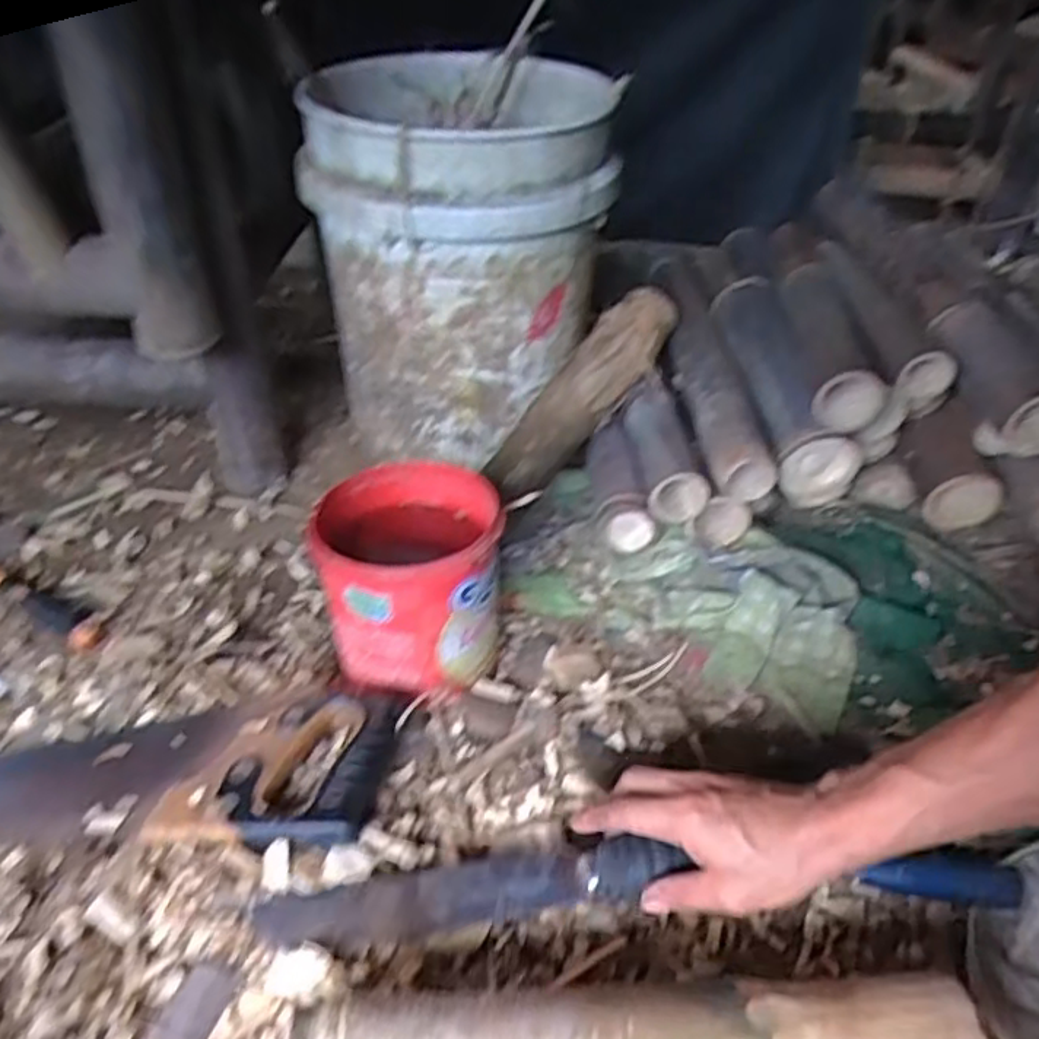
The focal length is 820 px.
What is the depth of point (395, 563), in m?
0.59
